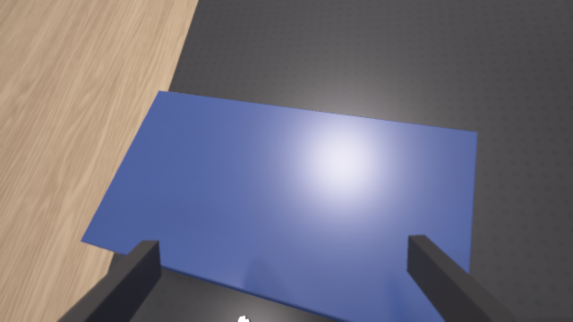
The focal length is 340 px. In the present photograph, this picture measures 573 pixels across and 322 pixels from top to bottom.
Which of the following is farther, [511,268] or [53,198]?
[53,198]

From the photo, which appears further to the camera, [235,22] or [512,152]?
[235,22]

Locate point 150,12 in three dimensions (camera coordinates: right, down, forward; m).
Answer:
(-0.661, -0.726, 1.657)

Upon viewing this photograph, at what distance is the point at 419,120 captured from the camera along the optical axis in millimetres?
322

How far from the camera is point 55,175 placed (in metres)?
1.31

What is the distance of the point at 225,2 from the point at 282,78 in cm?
16.1

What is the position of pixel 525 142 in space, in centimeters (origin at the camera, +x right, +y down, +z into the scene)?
(20.7, -1.6, 29.4)

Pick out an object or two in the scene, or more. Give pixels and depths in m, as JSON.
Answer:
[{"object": "box", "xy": [292, 203], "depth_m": 0.206}]

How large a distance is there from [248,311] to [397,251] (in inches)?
5.76

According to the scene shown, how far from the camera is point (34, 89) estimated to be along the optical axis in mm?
1555

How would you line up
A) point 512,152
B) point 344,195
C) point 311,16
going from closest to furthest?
1. point 344,195
2. point 512,152
3. point 311,16

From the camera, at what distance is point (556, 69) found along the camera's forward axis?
32.0cm

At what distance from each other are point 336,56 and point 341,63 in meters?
0.01

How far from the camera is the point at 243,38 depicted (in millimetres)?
413

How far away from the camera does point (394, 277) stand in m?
0.18

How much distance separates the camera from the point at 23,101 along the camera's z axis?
5.028 feet

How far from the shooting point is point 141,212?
222 mm

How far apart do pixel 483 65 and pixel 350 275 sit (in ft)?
0.89
